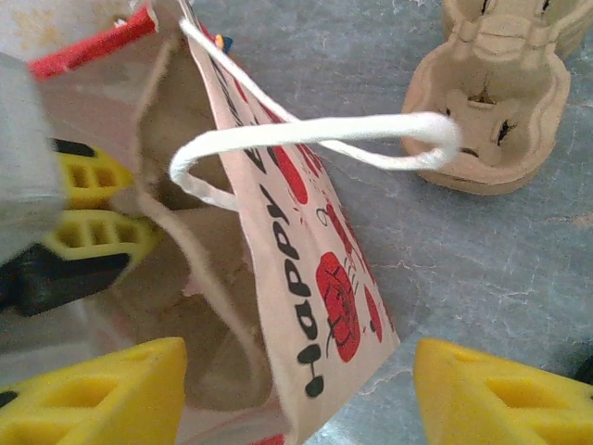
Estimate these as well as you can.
- To approach the brown pulp cup carrier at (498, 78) from its side facing toward the gripper, should you come in from the left or right, in the camera's view?
- left
- If the gripper moved sideways into the brown pulp cup carrier, which side of the gripper, left or right, would trail behind the contact, as the camera sees it?
- left
